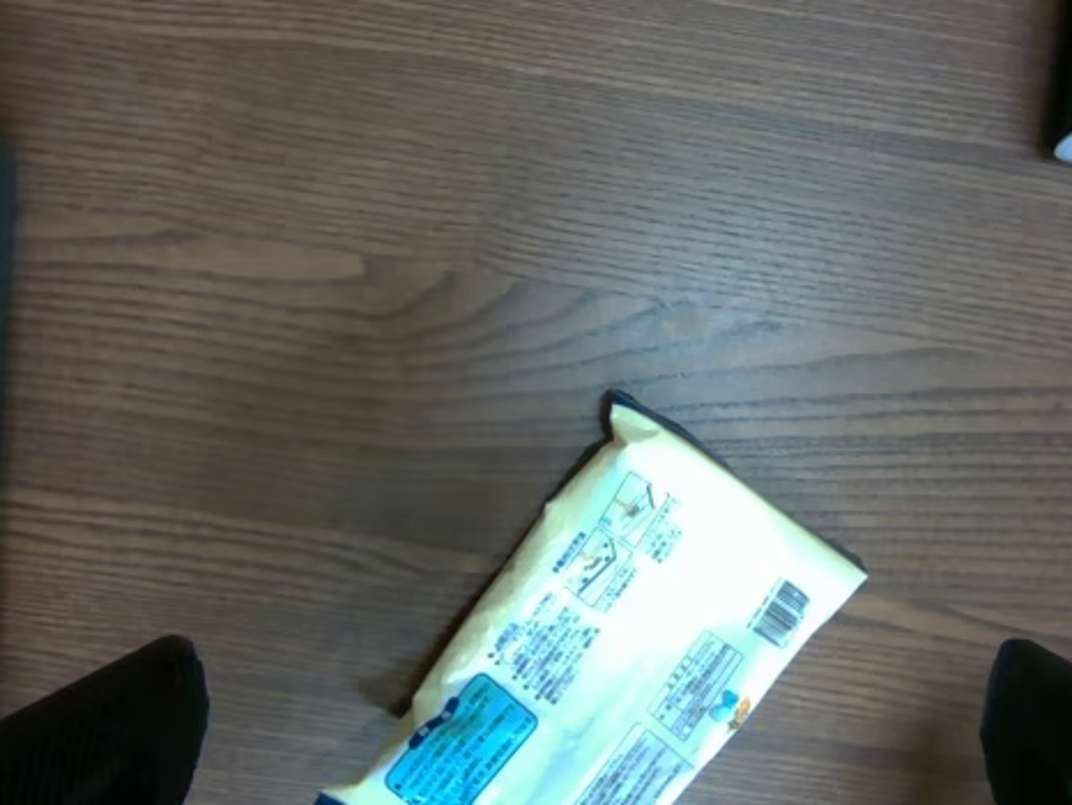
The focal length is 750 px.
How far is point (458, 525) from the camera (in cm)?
34.1
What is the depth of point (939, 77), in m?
0.338
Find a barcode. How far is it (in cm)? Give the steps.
Pixel: (780, 617)
Edges: (768, 637), (798, 588)
Apparent size = √((798 - 768)² + (637 - 588)²) = 57 px
True size ≈ 2.4 cm
Depth = focal length · true size / apparent size = 750 · 2.4 / 57 = 31.6 cm
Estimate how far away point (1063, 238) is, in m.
0.346
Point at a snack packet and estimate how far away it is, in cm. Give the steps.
Pixel: (659, 599)
Edges: (474, 607), (698, 772)
Apparent size = √((698 - 474)² + (772 - 607)²) = 278 px
True size ≈ 11.6 cm
Depth = focal length · true size / apparent size = 750 · 11.6 / 278 = 31.3 cm
